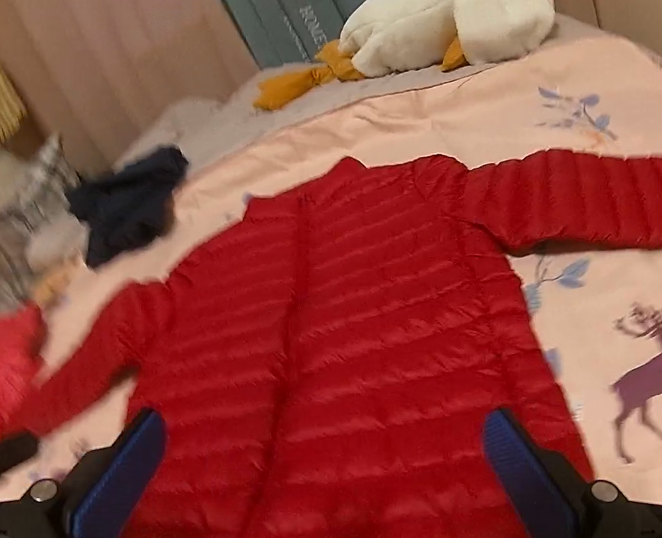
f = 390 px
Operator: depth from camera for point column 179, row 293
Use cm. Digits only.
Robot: 49.1
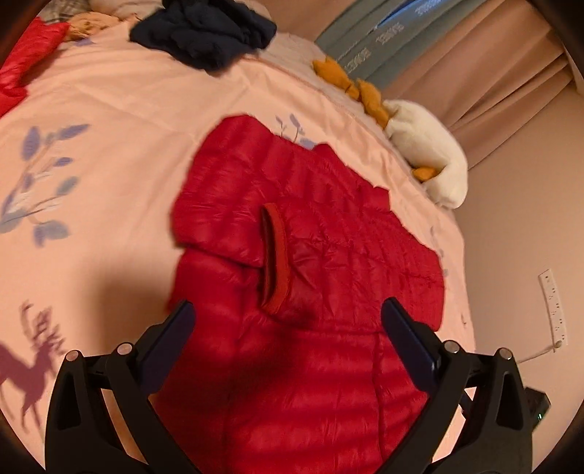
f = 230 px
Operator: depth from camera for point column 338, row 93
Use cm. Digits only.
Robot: 57.2
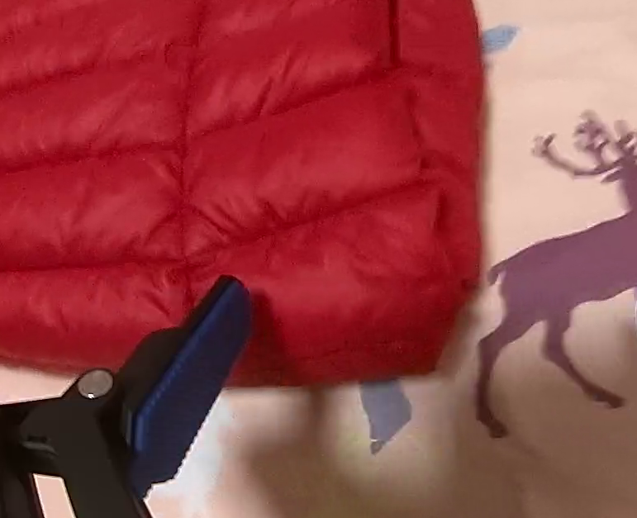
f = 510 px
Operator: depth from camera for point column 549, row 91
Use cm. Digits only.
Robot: 19.1
